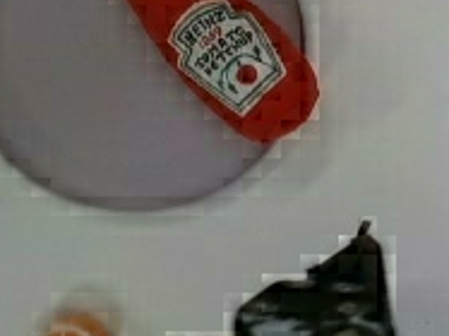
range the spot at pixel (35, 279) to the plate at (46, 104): 5.0 inches.
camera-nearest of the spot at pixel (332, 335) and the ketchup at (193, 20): The spot at pixel (332, 335).
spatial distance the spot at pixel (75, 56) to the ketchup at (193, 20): 4.2 inches.
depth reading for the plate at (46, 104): 20.6 inches.
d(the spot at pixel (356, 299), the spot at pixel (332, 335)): 0.7 inches.
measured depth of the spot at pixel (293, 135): 20.5 inches.
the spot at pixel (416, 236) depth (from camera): 20.1 inches.
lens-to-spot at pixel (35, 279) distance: 21.9 inches.
